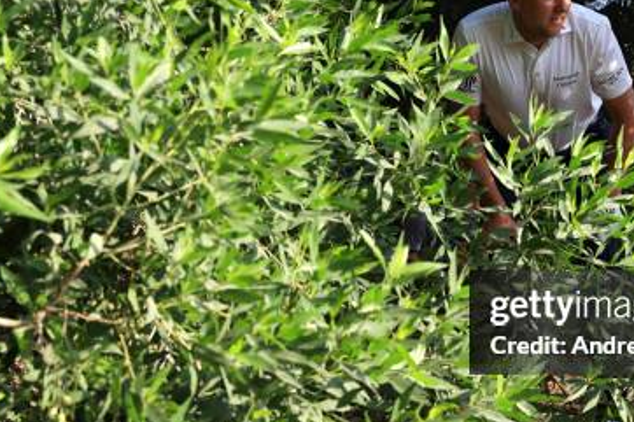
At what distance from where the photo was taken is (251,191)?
2.85 metres

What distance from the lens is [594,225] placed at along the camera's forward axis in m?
3.85

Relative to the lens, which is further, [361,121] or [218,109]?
[361,121]

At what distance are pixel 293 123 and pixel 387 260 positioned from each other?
1162 mm

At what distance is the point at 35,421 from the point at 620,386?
1.89 meters

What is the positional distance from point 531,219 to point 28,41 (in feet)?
5.26

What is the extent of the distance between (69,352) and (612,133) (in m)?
2.84

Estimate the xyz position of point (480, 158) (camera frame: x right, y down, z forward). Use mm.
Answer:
(508, -163, 3981)

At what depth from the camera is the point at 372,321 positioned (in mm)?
2964

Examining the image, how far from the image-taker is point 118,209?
8.57 feet

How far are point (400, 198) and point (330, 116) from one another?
0.48 metres

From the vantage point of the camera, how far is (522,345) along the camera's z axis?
393cm

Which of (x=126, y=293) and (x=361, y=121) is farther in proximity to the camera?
(x=361, y=121)

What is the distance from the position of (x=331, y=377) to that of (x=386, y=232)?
875mm

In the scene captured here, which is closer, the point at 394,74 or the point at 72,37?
the point at 72,37

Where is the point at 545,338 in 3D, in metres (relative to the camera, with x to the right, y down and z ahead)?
(0.70, 0.39, 3.95)

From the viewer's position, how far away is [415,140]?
3.64 meters

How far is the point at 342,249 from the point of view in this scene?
3218mm

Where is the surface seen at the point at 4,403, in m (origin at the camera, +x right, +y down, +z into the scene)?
(-0.68, 0.42, 2.84)

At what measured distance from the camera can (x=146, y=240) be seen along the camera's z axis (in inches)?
107

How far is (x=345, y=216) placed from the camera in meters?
3.53
